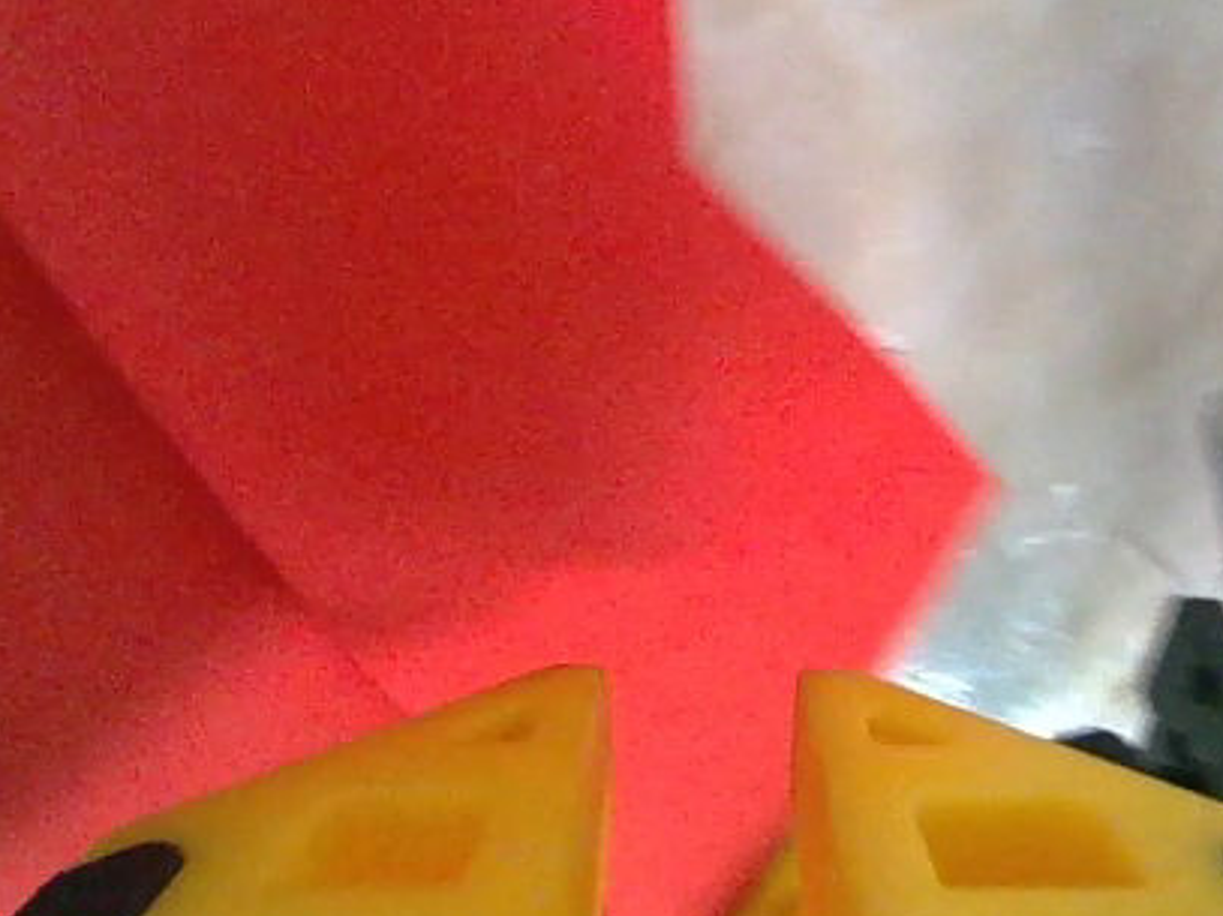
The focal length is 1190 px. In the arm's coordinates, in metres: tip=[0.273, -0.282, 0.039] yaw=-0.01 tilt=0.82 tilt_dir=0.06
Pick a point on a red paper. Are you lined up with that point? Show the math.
Red paper: at (341, 172)
Spot straight below the gripper: (494, 582)
Offset right in the picture ≈ -0.010 m
Offset up in the picture ≈ 0.042 m
Picture right, in the arm's axes = (cos(yaw), sin(yaw)) = (cos(-0.01), sin(-0.01)) = (1.000, -0.010)
Picture up, in the arm's axes = (-sin(yaw), cos(yaw)) = (0.010, 1.000)
Move = offset right × picture right + offset up × picture up = -0.010 × (1.000, -0.010) + 0.042 × (0.010, 1.000) = (-0.010, 0.042) m
New position = tip + move = (0.273, -0.282) + (-0.010, 0.042) = (0.263, -0.240) m
Length of the move = √((-0.010)² + 0.042²) = 0.043 m
Lined up (within 0.02 m)? 0.043 ≥ 0.02, so no
